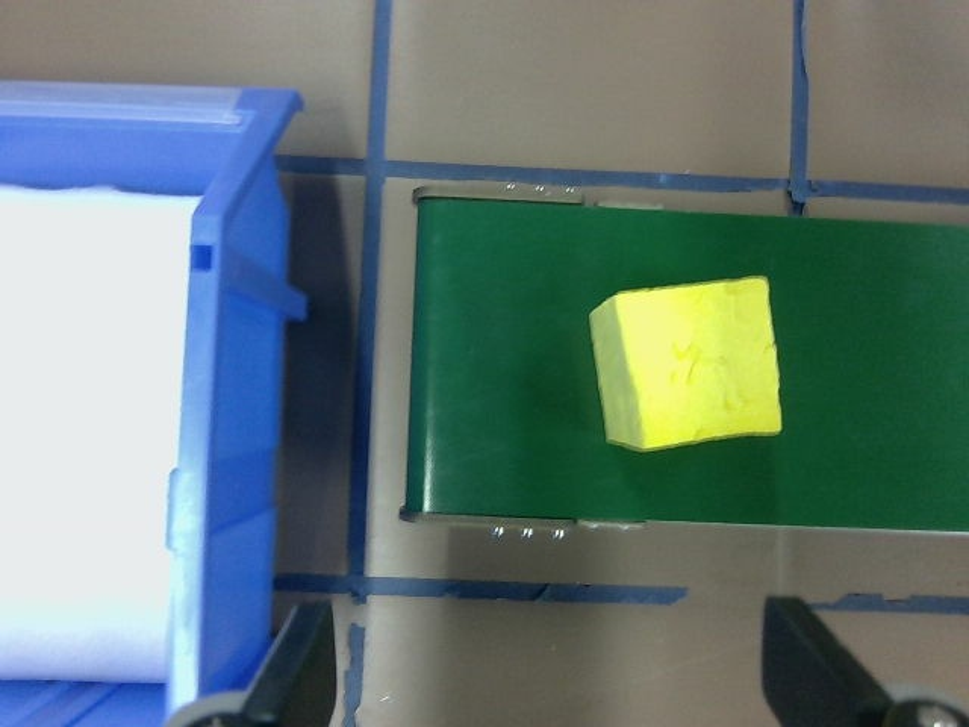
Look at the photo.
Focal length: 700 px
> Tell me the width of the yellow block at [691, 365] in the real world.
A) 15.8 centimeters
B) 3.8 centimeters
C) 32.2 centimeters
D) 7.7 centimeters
D) 7.7 centimeters
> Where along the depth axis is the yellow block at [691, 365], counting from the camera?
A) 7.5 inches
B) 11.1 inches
B) 11.1 inches
